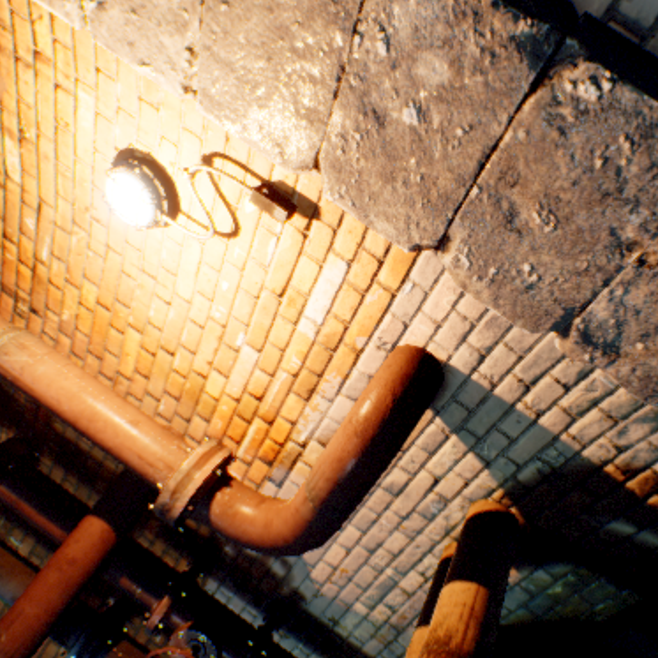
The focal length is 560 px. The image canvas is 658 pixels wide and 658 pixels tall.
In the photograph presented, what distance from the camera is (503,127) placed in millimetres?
1120

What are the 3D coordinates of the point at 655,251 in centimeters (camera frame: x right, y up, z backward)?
(69, 16, -110)

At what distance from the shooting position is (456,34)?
106 centimetres

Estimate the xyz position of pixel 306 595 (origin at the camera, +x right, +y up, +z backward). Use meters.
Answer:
(-0.10, -1.42, -3.14)

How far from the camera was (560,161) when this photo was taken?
43.1 inches

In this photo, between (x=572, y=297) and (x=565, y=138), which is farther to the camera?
(x=572, y=297)

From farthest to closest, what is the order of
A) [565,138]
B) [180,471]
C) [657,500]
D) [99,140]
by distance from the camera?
[180,471] → [99,140] → [657,500] → [565,138]

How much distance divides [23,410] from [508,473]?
9.06 ft

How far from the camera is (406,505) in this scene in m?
2.50

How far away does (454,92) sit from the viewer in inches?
44.6

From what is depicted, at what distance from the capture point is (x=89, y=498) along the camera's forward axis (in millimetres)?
3555

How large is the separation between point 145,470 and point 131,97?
1.46 metres

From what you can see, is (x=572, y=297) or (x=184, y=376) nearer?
(x=572, y=297)

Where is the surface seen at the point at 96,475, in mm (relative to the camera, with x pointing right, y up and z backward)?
(-1283, -820, -3461)

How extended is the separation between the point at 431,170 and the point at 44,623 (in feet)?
8.99

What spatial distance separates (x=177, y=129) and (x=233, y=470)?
169 centimetres

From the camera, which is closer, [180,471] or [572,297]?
[572,297]

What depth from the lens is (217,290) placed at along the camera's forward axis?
2365 millimetres

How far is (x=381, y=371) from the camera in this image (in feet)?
6.43

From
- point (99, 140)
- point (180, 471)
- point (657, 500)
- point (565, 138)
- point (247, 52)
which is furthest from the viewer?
point (180, 471)

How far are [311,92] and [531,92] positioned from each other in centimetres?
54

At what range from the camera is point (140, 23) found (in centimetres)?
152

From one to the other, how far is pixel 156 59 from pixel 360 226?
0.73 metres
